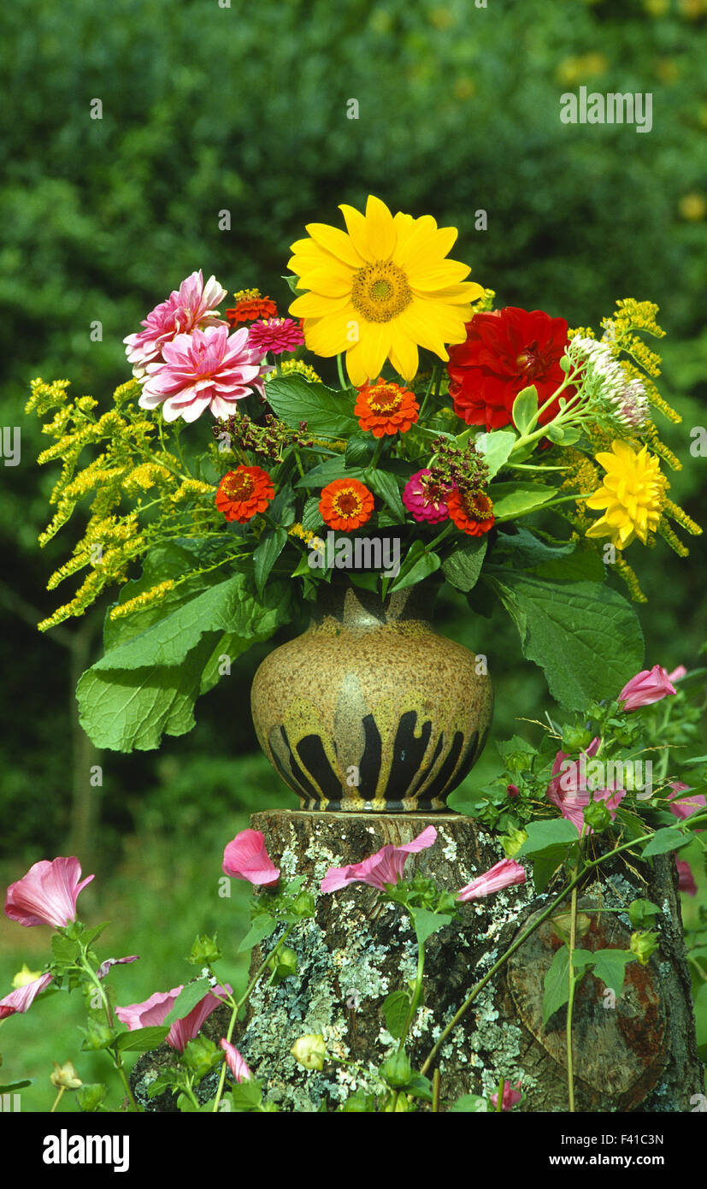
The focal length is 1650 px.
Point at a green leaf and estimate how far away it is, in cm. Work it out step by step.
Location: (573, 634)
Endpoints: (488, 567), (627, 679)
Size in the image = sqrt((627 - 488)**2 + (679 - 567)**2) = 179 px
True size ~ 13.3 cm
Distance = focal length * true size / size in the image = 1650 * 13.3 / 179 = 122.6 cm
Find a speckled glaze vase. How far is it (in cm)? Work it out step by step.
Location: (372, 704)
Endpoints: (261, 666), (481, 744)
Size in the image = sqrt((481 - 261)**2 + (744 - 666)**2) = 233 px
True size ~ 16.7 cm
Distance = focal length * true size / size in the image = 1650 * 16.7 / 233 = 118.3 cm
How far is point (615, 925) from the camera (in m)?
1.10
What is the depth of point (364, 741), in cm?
115.2
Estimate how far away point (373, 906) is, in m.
1.13
